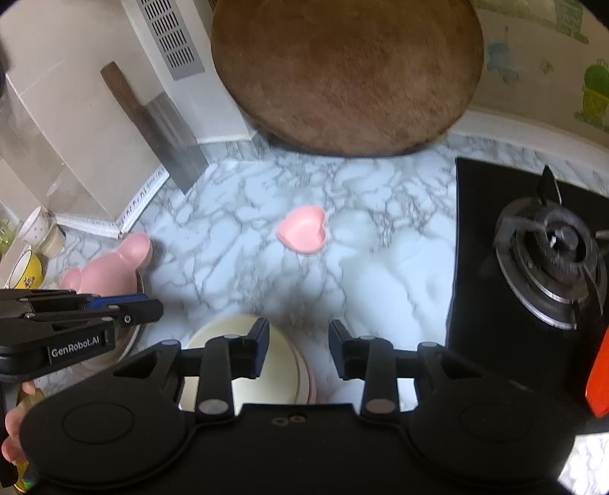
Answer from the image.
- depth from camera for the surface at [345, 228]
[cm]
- 37 centimeters
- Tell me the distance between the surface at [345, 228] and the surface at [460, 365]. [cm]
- 31 centimeters
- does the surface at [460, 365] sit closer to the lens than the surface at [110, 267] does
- yes
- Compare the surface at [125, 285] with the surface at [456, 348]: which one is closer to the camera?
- the surface at [456, 348]
